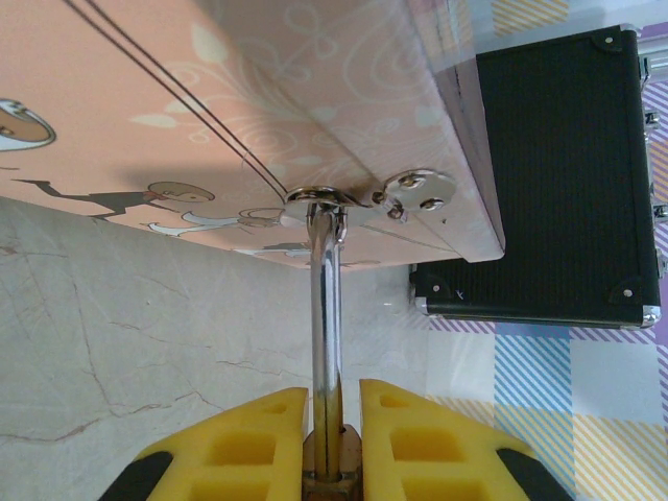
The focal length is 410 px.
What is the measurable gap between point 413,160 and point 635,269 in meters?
0.367

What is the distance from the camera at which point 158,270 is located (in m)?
0.142

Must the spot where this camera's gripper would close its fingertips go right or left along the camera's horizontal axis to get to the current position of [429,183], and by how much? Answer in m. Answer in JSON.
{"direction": "right", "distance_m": 0.018}

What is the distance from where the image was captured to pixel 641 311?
0.332 metres

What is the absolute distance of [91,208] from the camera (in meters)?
0.097

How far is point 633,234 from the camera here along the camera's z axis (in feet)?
1.145

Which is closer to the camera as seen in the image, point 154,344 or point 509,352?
point 154,344

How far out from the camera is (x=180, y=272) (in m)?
0.151

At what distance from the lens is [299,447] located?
6.5cm

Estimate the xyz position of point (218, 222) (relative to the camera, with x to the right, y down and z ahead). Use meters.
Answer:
(-0.029, -0.008, 0.110)

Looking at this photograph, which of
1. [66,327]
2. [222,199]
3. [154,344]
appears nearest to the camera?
[222,199]

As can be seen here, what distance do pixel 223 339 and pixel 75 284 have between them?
0.225 ft

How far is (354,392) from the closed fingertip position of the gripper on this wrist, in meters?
0.218

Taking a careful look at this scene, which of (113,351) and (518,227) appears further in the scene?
(518,227)

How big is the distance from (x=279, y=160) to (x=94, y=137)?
1.14 inches

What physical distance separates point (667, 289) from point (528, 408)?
8.48 inches

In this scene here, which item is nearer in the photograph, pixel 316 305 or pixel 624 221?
pixel 316 305

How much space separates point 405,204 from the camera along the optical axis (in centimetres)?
8.4

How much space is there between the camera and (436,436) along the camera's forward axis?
0.233ft

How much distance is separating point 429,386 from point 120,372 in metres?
0.504

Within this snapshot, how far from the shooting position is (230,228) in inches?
4.51

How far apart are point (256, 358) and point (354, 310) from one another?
0.121 metres

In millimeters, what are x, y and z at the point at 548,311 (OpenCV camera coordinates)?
(197, 53, 363)

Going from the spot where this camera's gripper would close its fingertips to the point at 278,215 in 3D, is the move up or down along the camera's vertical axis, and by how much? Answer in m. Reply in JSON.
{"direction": "up", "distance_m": 0.044}

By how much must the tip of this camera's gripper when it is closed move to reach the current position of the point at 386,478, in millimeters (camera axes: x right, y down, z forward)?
(8, -3, -35)

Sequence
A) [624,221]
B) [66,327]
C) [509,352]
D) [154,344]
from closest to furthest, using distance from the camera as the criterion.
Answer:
[66,327] < [154,344] < [624,221] < [509,352]

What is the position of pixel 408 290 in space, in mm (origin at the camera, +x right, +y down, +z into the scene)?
(85, 41, 434)
